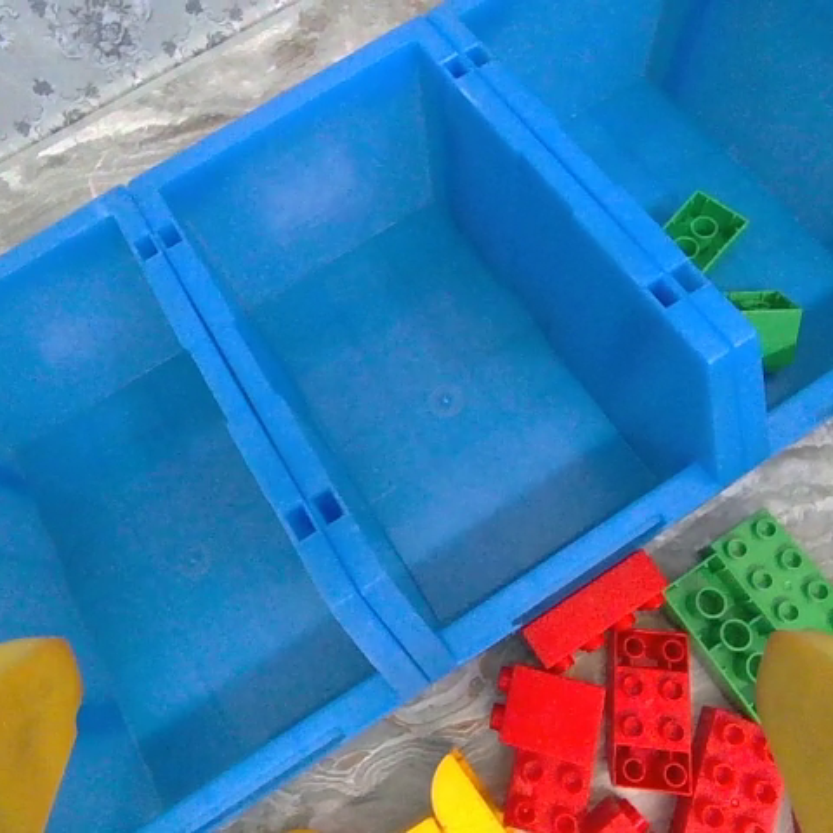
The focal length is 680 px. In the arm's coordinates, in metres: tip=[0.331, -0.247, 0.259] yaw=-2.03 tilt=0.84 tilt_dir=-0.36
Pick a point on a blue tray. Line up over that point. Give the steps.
Blue tray: pixel (361, 573)
Spot straight below the gripper: (470, 688)
Gap right in the picture ≈ -0.031 m
Gap up in the picture ≈ 0.034 m
Picture right, in the arm's axes = (cos(yaw), sin(yaw)) = (cos(-2.03), sin(-2.03)) = (-0.443, -0.896)
Picture up, in the arm's axes = (-sin(yaw), cos(yaw)) = (0.896, -0.443)
Move = gap right × picture right + gap up × picture up = -0.031 × (-0.443, -0.896) + 0.034 × (0.896, -0.443) = (0.044, 0.013) m
Goal = tip + move = (0.331, -0.247) + (0.044, 0.013) = (0.375, -0.234) m
Length of the move = √(0.044² + 0.013²) = 0.046 m
Already lined up (within 0.02 m)? 0.046 ≥ 0.02, so no
